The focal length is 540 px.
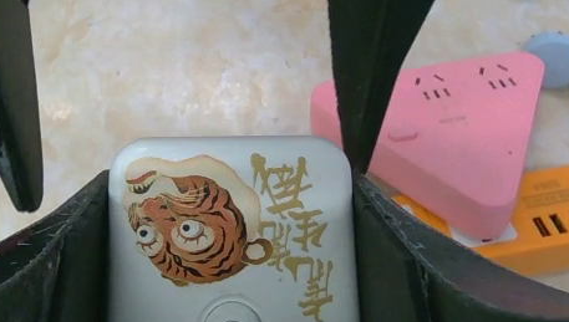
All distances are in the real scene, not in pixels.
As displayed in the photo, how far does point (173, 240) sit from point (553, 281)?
0.293 m

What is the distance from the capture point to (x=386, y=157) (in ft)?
1.023

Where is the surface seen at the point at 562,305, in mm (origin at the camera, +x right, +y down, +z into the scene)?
(34, 18, 70)

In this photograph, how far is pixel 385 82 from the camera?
5.58 inches

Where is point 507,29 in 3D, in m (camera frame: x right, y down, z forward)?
(0.162, -0.097, 0.394)

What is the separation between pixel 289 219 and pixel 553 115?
31.3 centimetres

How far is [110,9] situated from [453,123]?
0.264m

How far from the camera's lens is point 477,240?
0.303 meters

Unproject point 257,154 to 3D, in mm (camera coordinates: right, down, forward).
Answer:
(-6, -2, 123)

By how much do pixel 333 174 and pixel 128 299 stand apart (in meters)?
0.052

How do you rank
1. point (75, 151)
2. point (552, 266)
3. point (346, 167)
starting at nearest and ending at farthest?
point (346, 167) → point (552, 266) → point (75, 151)

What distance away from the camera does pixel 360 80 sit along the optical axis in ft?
0.482

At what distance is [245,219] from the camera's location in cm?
12.0

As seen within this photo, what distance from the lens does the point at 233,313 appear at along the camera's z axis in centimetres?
11.6

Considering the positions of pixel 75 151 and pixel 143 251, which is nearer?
pixel 143 251

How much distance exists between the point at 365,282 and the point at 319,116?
0.705 feet

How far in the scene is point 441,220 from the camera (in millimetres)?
311

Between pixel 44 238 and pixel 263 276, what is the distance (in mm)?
46

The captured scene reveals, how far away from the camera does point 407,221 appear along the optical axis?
112mm

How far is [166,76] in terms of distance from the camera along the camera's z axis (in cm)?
38.2

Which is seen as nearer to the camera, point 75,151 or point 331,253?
point 331,253

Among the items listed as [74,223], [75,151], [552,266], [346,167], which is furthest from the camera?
[75,151]

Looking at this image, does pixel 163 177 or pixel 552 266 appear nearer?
pixel 163 177
